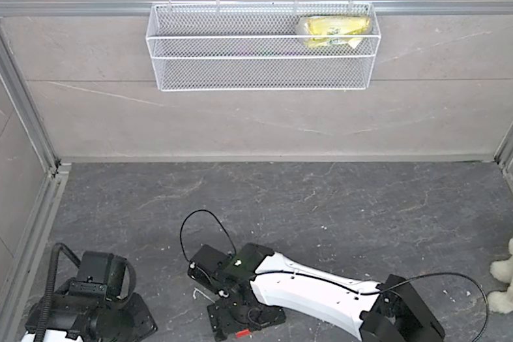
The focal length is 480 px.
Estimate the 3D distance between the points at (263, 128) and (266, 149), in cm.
7.5
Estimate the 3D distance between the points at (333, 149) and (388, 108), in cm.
18.4
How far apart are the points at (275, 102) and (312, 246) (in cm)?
35.4
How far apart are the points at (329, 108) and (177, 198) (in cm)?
42.9
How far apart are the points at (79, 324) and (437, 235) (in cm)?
82.7
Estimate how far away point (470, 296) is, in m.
0.984
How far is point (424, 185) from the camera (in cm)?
118.2
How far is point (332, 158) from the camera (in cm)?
126.2
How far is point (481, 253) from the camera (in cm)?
105.7
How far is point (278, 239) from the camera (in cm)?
107.8
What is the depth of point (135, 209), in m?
1.140
